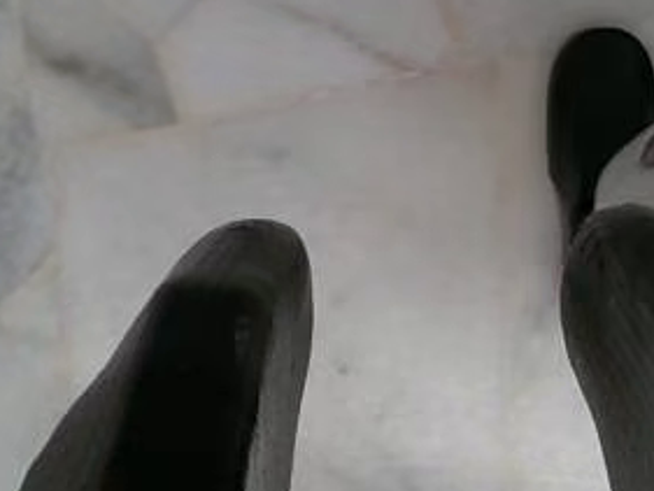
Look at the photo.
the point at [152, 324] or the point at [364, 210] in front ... The point at [152, 324]
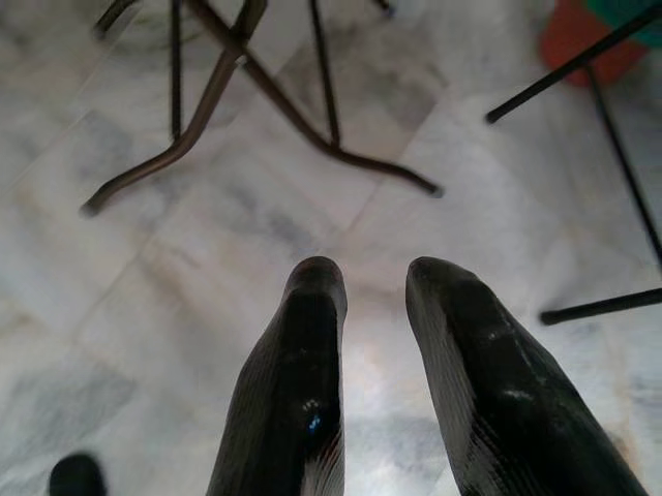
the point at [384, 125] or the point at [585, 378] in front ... The point at [585, 378]
